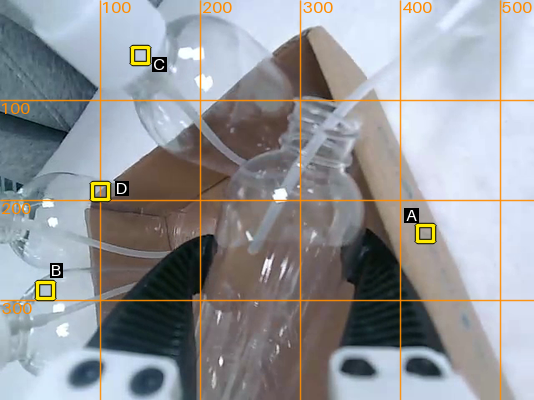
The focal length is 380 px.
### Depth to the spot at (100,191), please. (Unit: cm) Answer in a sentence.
Its depth is about 18.5 centimeters.

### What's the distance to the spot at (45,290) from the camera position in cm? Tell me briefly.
About 14.2 centimeters from the camera.

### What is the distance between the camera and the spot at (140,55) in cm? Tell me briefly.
About 8.1 centimeters from the camera.

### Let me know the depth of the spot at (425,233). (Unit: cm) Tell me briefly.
Around 12.6 centimeters.

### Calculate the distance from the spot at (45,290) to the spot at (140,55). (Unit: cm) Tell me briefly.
Around 10.6 centimeters.

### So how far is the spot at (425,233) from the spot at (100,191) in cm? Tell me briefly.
Roughly 14.9 centimeters.

